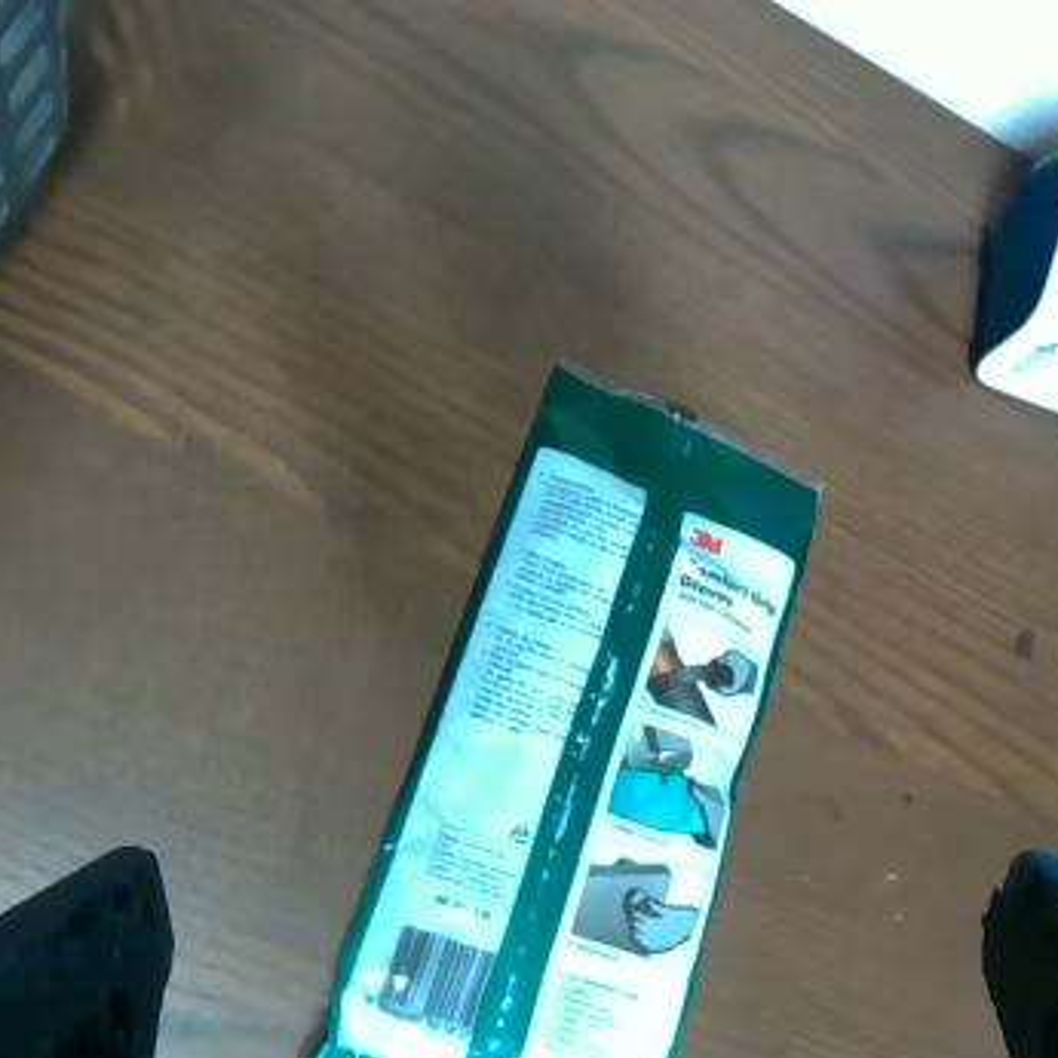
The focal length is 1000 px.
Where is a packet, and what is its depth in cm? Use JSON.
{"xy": [525, 936], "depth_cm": 37.2}
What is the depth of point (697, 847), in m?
0.400
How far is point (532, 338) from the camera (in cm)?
44.1
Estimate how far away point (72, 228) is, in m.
0.386
